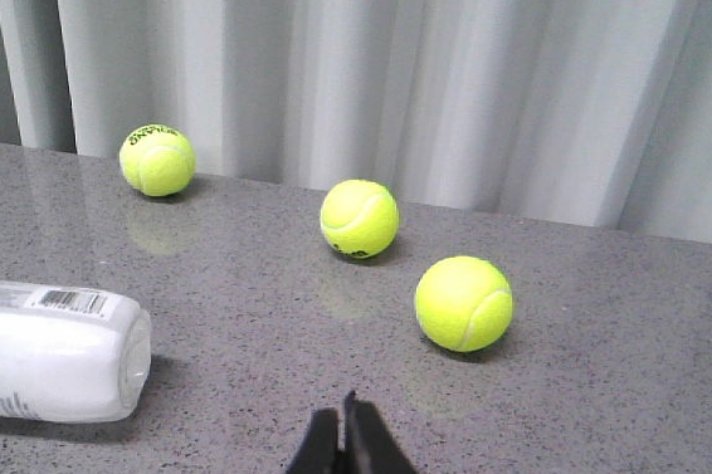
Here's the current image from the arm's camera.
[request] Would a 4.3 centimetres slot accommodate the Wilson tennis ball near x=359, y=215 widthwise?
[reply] no
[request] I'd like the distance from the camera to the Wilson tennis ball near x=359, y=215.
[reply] Maybe 19.8 inches.
